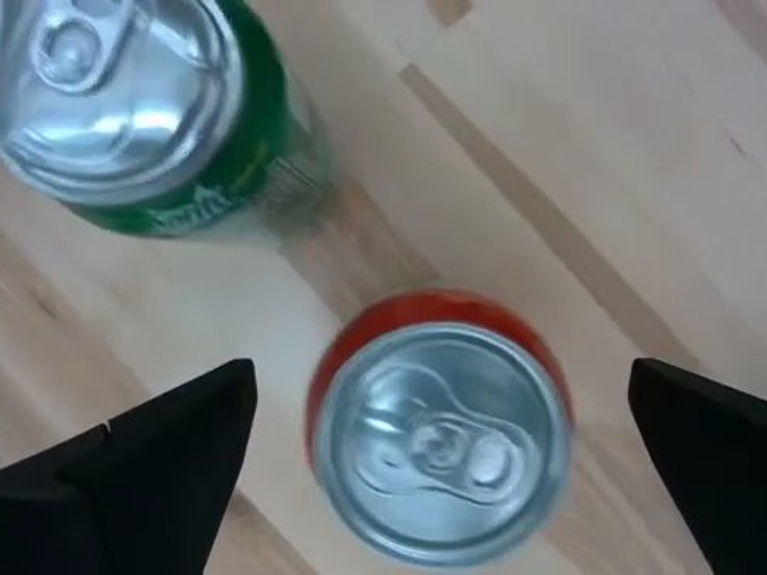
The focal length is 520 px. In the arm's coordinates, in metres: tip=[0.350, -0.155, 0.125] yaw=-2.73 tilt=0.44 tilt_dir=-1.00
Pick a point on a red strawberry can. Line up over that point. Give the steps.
Red strawberry can: pixel (440, 422)
Where the gripper would land: (444, 383)
Error right in the picture ≈ -0.001 m
Error up in the picture ≈ -0.007 m
Picture right, in the arm's axes = (cos(yaw), sin(yaw)) = (cos(-2.73), sin(-2.73)) = (-0.916, -0.400)
Picture up, in the arm's axes = (-sin(yaw), cos(yaw)) = (0.400, -0.916)
Move = error right × picture right + error up × picture up = -0.001 × (-0.916, -0.400) + (-0.007) × (0.400, -0.916) = (-0.002, 0.007) m
Target = tip + move = (0.350, -0.155) + (-0.002, 0.007) = (0.348, -0.148) m
Length of the move = √((-0.002)² + 0.007²) = 0.007 m
Already lined up (within 0.02 m)? 0.007 < 0.02, so yes
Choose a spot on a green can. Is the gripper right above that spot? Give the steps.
Green can: pixel (138, 118)
Where the gripper would land: (444, 383)
Error right in the picture ≈ -0.057 m
Error up in the picture ≈ 0.052 m
Picture right, in the arm's axes = (cos(yaw), sin(yaw)) = (cos(-2.73), sin(-2.73)) = (-0.916, -0.400)
Picture up, in the arm's axes = (-sin(yaw), cos(yaw)) = (0.400, -0.916)
Move = error right × picture right + error up × picture up = -0.057 × (-0.916, -0.400) + 0.052 × (0.400, -0.916) = (0.073, -0.025) m
Target = tip + move = (0.350, -0.155) + (0.073, -0.025) = (0.423, -0.180) m
Length of the move = √(0.073² + (-0.025)²) = 0.077 m
Lined up (within 0.02 m)? 0.077 ≥ 0.02, so no
